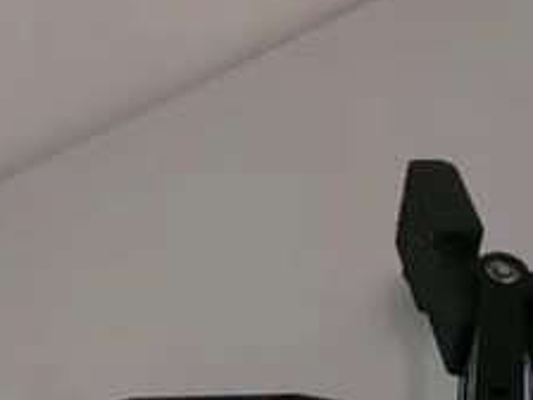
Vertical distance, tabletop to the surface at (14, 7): 8.0 cm
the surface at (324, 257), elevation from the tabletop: 0.0 cm
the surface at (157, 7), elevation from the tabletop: 4.8 cm
